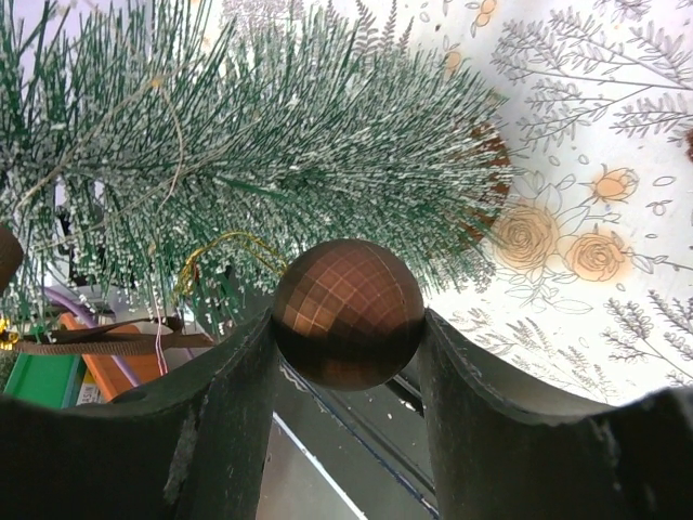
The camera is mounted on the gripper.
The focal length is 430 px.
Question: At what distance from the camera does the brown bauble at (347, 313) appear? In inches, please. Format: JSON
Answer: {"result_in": 4.6}

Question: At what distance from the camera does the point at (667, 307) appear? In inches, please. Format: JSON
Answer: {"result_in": 8.3}

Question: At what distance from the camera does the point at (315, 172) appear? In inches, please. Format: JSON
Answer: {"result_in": 6.7}

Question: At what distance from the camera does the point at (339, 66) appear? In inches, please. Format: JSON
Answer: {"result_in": 6.3}

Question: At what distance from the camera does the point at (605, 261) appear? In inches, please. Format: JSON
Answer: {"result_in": 8.9}

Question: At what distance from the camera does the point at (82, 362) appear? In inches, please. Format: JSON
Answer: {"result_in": 22.5}

